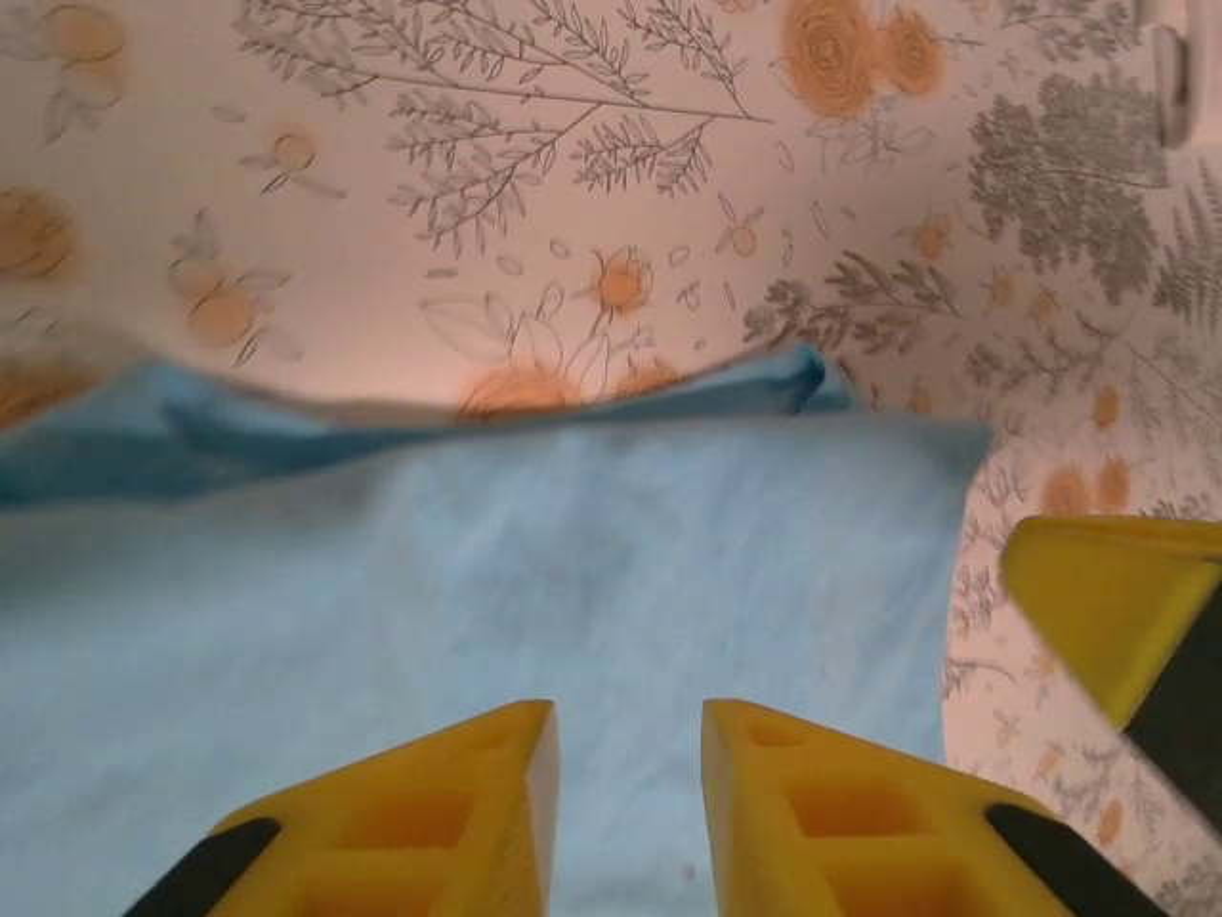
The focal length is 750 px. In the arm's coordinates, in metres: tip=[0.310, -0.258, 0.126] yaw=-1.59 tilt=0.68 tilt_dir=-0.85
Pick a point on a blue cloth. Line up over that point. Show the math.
Blue cloth: at (256, 597)
Where the gripper would land: (421, 602)
Gap right in the picture ≈ -0.037 m
Gap up in the picture ≈ 0.006 m
Picture right, in the arm's axes = (cos(yaw), sin(yaw)) = (cos(-1.59), sin(-1.59)) = (-0.019, -1.000)
Picture up, in the arm's axes = (-sin(yaw), cos(yaw)) = (1.000, -0.019)
Move = gap right · picture right + gap up · picture up = -0.037 · (-0.019, -1.000) + 0.006 · (1.000, -0.019) = (0.007, 0.037) m
Goal = tip + move = (0.310, -0.258) + (0.007, 0.037) = (0.317, -0.221) m
Length of the move = √(0.007² + 0.037²) = 0.038 m
Lined up to begin with (within 0.02 m)? 0.038 ≥ 0.02, so no
